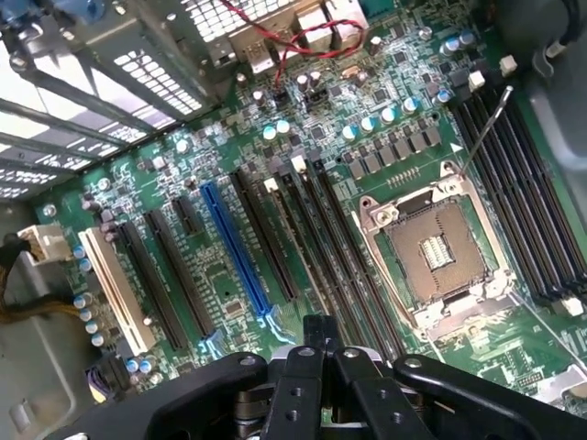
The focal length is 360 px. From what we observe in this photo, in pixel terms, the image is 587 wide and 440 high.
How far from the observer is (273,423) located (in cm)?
7.3

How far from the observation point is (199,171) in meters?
0.235

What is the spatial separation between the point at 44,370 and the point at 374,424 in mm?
212

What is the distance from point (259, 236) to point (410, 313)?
10.9 cm

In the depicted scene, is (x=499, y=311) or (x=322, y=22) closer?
(x=322, y=22)

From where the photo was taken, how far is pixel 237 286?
23.8 cm

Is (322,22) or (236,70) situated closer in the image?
(322,22)

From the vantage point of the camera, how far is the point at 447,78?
22.6 centimetres

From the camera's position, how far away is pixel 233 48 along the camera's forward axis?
20.8cm

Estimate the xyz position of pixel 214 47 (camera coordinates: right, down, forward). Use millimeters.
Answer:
(-44, -99, 200)

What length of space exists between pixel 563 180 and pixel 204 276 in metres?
0.238

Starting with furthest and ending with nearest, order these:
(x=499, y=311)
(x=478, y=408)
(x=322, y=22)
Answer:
(x=499, y=311) > (x=322, y=22) > (x=478, y=408)

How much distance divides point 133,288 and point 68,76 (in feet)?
0.468

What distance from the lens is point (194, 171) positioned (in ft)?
0.773

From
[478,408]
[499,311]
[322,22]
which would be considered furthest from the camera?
[499,311]

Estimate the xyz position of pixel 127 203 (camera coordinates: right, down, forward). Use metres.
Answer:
(-0.109, -0.014, 0.238)

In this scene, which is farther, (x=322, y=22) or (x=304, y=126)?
(x=304, y=126)

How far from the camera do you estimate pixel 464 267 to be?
0.750 ft

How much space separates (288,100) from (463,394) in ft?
0.616

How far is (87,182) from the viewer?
23.9 centimetres

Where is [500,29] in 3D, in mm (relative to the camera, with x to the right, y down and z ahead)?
(129, -121, 221)

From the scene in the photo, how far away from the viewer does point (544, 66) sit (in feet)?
0.669

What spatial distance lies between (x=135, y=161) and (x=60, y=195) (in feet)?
0.185
